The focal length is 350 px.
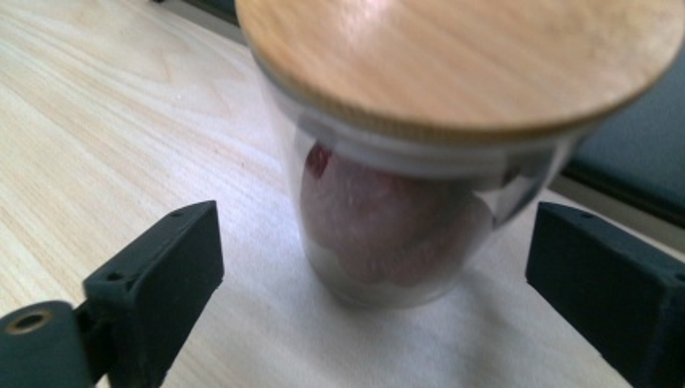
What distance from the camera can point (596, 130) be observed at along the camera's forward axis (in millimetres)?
142

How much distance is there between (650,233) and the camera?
126 mm

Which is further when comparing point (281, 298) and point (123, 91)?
point (123, 91)

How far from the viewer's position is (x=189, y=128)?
155mm

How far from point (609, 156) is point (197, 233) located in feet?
0.49

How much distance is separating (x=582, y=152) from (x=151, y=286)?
15.2cm

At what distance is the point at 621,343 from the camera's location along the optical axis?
6.6 centimetres

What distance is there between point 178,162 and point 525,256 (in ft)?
0.45

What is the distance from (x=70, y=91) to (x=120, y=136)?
0.04 meters

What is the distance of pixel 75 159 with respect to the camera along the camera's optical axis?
14.7cm

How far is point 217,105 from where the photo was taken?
6.35 inches

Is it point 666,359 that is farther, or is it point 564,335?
point 564,335

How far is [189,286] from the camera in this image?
7.6 centimetres

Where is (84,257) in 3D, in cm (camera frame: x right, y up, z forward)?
(-9.2, -2.3, 12.4)

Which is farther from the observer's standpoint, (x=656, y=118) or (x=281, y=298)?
(x=656, y=118)

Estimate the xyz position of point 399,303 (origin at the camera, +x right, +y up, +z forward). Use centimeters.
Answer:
(1.9, -3.6, 11.4)

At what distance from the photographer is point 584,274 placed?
74 millimetres

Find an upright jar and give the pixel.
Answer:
(404, 194)
